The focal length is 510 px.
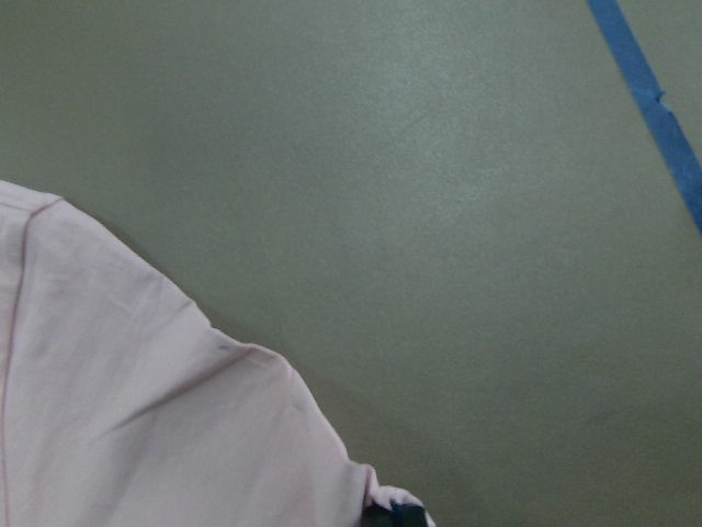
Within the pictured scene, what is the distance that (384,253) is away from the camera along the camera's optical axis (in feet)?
0.60

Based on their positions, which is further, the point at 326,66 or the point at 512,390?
the point at 326,66

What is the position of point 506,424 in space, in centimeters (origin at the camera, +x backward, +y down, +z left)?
(-16.4, 5.3, -5.0)

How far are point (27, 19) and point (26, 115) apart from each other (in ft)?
0.17

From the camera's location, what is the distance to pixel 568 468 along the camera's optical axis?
0.16 meters

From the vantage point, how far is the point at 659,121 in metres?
0.18

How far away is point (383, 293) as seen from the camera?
7.09 inches

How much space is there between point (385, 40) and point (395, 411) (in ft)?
0.47

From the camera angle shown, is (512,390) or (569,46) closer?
(512,390)

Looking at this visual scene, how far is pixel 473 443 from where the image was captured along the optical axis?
0.16 metres

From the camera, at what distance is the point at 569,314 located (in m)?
0.17

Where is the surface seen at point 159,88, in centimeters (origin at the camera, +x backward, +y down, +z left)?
(-21.5, -7.4, 8.2)

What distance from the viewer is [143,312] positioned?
7.55 inches

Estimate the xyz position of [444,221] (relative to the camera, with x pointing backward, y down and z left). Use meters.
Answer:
(-0.183, -0.015, -0.033)

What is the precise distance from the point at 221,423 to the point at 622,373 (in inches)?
5.32

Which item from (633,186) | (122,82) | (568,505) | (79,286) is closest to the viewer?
(568,505)

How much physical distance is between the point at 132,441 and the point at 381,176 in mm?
132

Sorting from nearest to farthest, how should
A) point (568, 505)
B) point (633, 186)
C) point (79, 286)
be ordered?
point (568, 505) → point (633, 186) → point (79, 286)

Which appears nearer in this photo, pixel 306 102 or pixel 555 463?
pixel 555 463

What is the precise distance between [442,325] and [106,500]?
0.13 meters

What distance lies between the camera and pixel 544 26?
0.20m

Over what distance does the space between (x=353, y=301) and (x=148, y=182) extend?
0.10m

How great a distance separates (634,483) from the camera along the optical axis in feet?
0.51
